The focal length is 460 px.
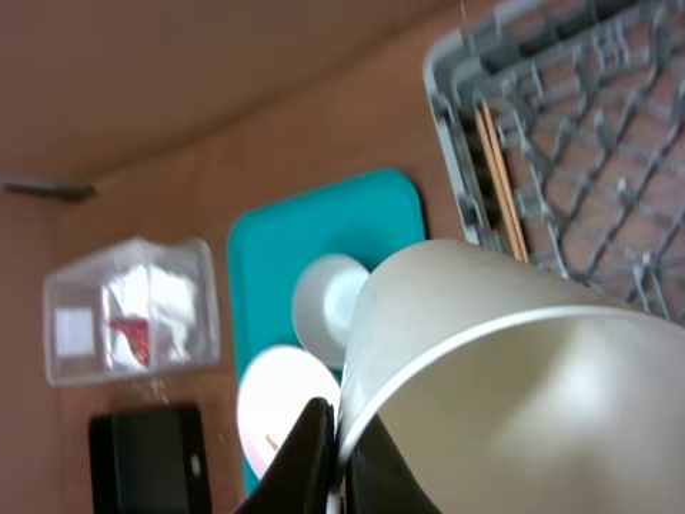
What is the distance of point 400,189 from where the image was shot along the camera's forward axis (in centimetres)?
51.8

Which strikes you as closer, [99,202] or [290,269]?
[290,269]

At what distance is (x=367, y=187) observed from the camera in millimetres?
543

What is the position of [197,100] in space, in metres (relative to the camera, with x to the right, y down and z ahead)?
(-0.203, -0.219, 0.646)

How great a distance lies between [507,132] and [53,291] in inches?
30.36

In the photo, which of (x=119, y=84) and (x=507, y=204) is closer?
(x=507, y=204)

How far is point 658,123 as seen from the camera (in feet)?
1.24

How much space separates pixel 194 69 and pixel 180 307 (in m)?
0.34

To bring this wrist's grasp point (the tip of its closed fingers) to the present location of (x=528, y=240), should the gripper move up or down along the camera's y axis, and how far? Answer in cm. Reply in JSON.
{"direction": "up", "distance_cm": 5.0}

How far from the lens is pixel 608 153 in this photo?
399mm

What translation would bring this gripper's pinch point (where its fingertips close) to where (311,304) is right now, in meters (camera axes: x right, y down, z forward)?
(-0.035, 0.022, 0.450)

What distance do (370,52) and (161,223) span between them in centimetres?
45.2

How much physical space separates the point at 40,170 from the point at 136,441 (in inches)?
20.55

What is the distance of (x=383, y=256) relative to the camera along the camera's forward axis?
0.53 m

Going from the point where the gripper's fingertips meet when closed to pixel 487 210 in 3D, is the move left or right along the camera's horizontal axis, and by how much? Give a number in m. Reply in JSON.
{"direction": "right", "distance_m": 0.130}

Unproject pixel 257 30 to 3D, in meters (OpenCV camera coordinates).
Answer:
(-0.094, -0.252, 0.512)

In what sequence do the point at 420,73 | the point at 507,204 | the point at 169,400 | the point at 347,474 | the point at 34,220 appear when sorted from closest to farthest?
the point at 347,474 → the point at 507,204 → the point at 420,73 → the point at 169,400 → the point at 34,220

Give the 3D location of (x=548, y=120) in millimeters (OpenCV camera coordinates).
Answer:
(190, -125, 425)

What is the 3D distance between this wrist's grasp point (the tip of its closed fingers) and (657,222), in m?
0.39

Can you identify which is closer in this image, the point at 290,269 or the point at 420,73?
the point at 420,73

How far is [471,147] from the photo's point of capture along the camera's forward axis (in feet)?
1.41

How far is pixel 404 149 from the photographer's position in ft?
1.72

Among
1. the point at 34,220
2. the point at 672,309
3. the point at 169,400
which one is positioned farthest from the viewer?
the point at 34,220

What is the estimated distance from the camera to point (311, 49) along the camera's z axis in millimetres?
558

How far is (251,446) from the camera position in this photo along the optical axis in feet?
1.99

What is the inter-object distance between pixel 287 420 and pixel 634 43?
0.53 m

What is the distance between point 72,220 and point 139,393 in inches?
16.93
